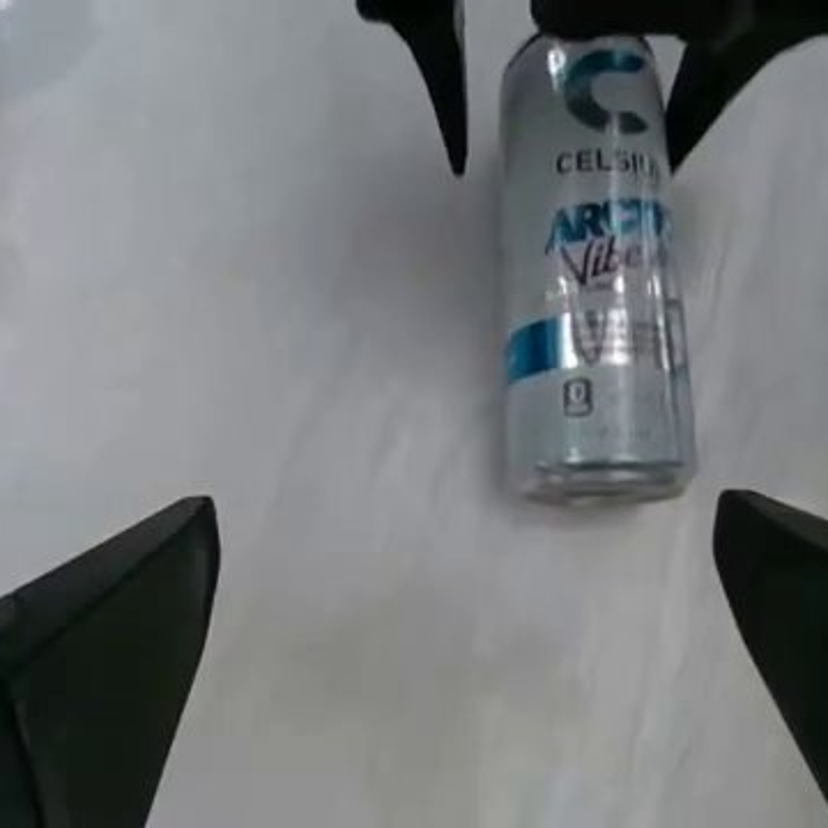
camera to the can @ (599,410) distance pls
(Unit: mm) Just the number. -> 222
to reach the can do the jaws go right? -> yes
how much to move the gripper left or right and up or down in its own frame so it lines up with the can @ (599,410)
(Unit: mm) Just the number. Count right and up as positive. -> [52, -21]
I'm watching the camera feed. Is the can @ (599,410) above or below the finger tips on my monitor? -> above
